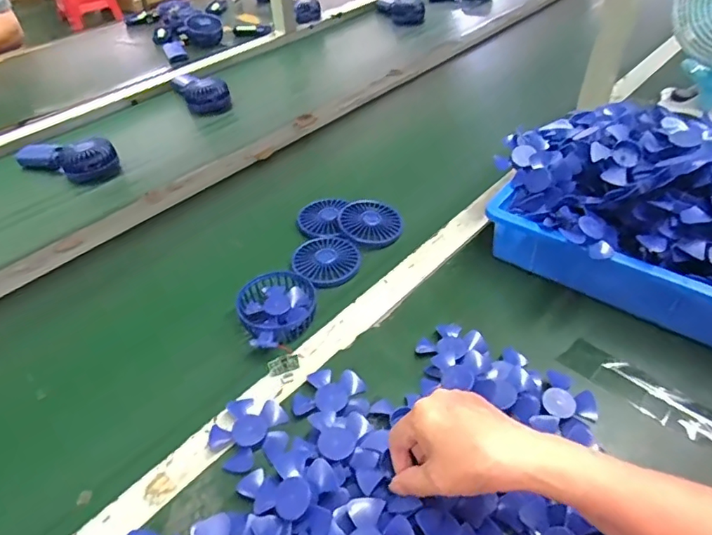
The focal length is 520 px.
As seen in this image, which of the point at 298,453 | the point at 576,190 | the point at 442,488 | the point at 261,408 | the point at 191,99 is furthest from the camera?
the point at 191,99

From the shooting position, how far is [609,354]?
1.797 ft

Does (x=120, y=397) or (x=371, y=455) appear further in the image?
(x=120, y=397)

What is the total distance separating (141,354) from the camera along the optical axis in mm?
614

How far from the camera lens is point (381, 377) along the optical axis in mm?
541

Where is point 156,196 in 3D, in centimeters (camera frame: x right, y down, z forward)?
(-29.8, -10.5, 77.2)

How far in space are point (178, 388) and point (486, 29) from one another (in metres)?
1.277

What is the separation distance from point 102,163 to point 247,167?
0.236 meters

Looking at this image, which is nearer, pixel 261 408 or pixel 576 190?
pixel 261 408

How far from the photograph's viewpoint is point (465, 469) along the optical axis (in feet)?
1.145

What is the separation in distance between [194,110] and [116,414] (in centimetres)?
62.6

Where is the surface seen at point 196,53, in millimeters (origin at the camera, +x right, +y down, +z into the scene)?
(-378, -505, 1224)

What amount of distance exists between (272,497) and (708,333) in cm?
45.2

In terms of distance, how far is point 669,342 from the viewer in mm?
554

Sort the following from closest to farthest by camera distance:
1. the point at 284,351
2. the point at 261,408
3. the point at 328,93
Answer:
the point at 261,408 < the point at 284,351 < the point at 328,93

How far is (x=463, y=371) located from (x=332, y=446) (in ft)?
0.508

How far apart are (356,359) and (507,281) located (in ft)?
0.701

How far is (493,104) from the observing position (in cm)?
199.6

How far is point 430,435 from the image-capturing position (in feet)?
1.197

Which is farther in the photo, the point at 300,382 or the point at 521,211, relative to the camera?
the point at 521,211

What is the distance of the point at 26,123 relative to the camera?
3.294 feet

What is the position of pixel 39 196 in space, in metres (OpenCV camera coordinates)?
(-0.552, -0.124, 0.903)

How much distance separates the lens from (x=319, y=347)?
1.826 ft
